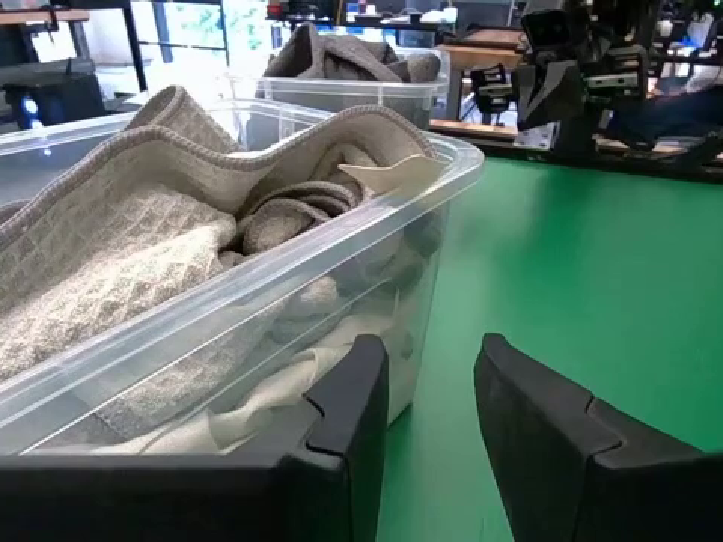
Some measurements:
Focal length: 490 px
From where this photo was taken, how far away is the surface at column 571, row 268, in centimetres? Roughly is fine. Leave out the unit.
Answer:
45
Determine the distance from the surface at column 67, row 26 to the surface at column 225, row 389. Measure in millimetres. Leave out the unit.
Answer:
4555
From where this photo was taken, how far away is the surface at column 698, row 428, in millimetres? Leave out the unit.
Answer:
289
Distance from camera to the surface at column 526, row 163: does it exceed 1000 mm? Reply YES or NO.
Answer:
NO
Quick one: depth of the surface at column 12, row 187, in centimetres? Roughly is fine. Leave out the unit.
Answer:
23
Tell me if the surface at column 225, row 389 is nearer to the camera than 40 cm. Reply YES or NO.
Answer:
YES
